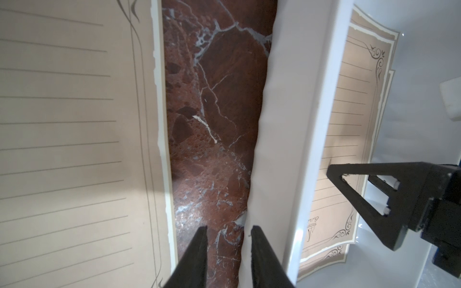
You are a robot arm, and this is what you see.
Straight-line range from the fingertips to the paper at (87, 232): 4 inches.
